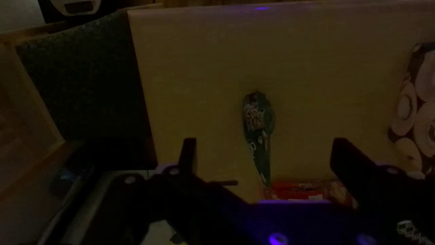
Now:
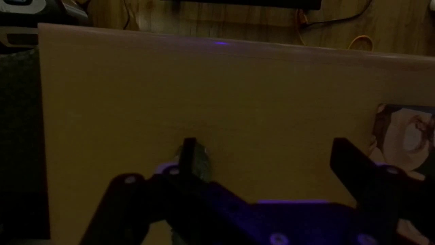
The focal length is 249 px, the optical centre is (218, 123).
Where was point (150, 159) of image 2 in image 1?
[223, 108]
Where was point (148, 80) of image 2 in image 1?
[217, 47]
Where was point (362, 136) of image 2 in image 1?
[398, 73]
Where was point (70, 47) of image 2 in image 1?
[155, 28]
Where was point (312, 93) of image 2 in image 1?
[355, 41]
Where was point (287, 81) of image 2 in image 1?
[333, 33]
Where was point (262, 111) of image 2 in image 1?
[311, 61]
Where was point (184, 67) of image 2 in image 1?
[245, 33]
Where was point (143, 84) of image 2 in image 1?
[213, 50]
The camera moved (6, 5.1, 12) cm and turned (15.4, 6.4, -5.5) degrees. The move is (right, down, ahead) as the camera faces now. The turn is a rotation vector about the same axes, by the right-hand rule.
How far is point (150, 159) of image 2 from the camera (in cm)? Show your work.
Match in image 1: (223, 108)
Lens distortion: small
Corrected for the turn = (223, 108) rotated by (-15.4, -6.4, 5.5) degrees = (193, 175)
Parallax in x = 193 - 150 = 43 px
Pixels from centre = 193 - 218 = -25 px
Depth = (focal length * move right - pixels from centre * move ahead) / parallax = (249 * 6 - (-25) * 12) / 43 = (1494 - (-300)) / 43 = 1794 / 43 = 41.7 cm
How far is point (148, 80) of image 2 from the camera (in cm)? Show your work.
Match in image 1: (217, 47)
Lens distortion: small
Corrected for the turn = (217, 47) rotated by (-15.4, -6.4, 5.5) degrees = (193, 115)
Parallax in x = 193 - 148 = 45 px
Pixels from centre = 193 - 218 = -25 px
Depth = (focal length * move right - pixels from centre * move ahead) / parallax = (249 * 6 - (-25) * 12) / 45 = (1494 - (-300)) / 45 = 1794 / 45 = 39.9 cm
